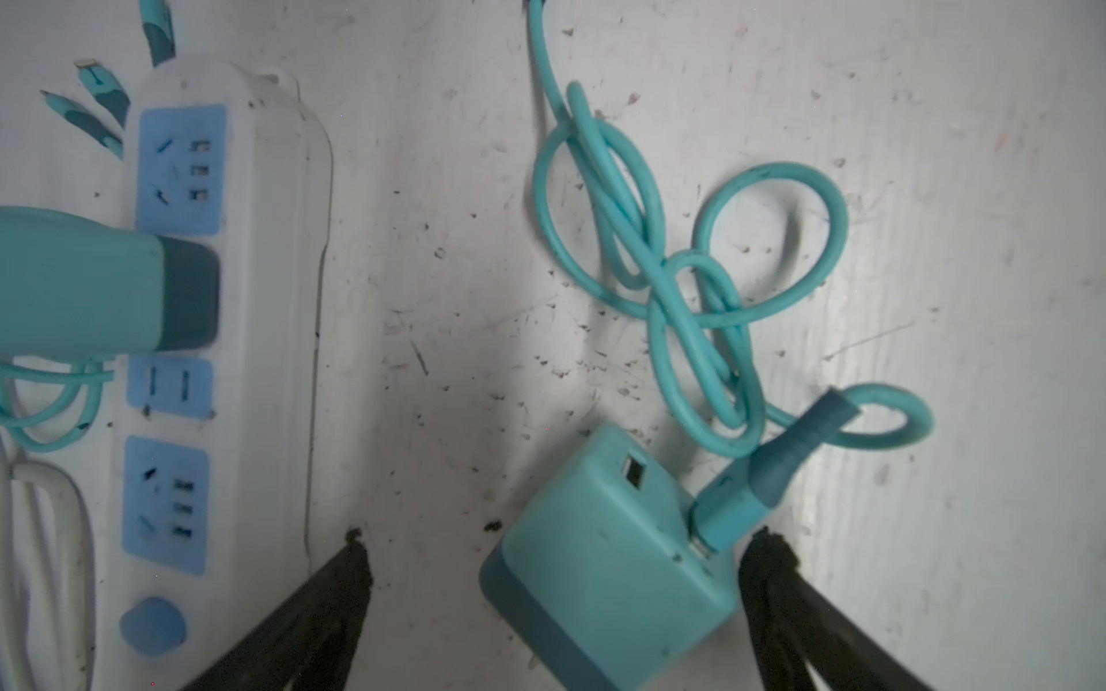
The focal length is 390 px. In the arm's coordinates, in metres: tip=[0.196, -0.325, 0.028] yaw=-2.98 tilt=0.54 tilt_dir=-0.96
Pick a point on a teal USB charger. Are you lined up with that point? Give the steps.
Teal USB charger: at (603, 569)
Where the gripper would land: (547, 561)
Error right in the picture: about 0.015 m
Error up in the picture: about 0.006 m (as if seen from straight overhead; perspective puts the point's pixel below the landing spot)
Picture right, in the arm's axes = (cos(yaw), sin(yaw)) = (cos(-2.98), sin(-2.98)) = (-0.987, -0.161)
Picture up, in the arm's axes = (-sin(yaw), cos(yaw)) = (0.161, -0.987)
Move = error right * picture right + error up * picture up = 0.015 * (-0.987, -0.161) + 0.006 * (0.161, -0.987) = (-0.014, -0.008) m
Goal = tip + move = (0.196, -0.325) + (-0.014, -0.008) = (0.182, -0.333) m
Length of the move = sqrt((-0.014)^2 + (-0.008)^2) = 0.016 m
Lined up (within 0.02 m)? 0.016 < 0.02, so yes
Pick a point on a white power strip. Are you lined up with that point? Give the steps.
White power strip: at (269, 300)
Where the gripper would land: (547, 561)
Error right in the picture: about -0.082 m
Error up in the picture: about 0.061 m
Picture right, in the arm's axes = (cos(yaw), sin(yaw)) = (cos(-2.98), sin(-2.98)) = (-0.987, -0.161)
Picture up, in the arm's axes = (-sin(yaw), cos(yaw)) = (0.161, -0.987)
Move = error right * picture right + error up * picture up = -0.082 * (-0.987, -0.161) + 0.061 * (0.161, -0.987) = (0.091, -0.047) m
Goal = tip + move = (0.196, -0.325) + (0.091, -0.047) = (0.287, -0.372) m
Length of the move = sqrt(0.091^2 + (-0.047)^2) = 0.102 m
Lined up (within 0.02 m)? 0.102 >= 0.02, so no
